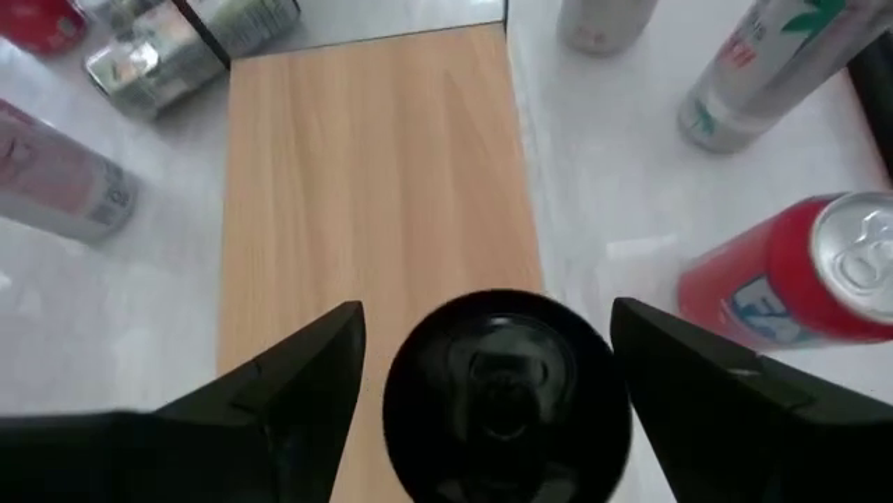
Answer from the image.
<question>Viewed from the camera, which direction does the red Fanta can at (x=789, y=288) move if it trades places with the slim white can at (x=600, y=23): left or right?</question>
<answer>left</answer>
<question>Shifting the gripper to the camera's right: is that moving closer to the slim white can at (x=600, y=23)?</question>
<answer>yes</answer>
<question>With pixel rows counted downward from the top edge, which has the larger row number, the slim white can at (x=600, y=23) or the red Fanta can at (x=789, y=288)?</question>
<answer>the red Fanta can</answer>
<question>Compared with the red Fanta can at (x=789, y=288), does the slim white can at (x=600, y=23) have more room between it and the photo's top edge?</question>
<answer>no</answer>
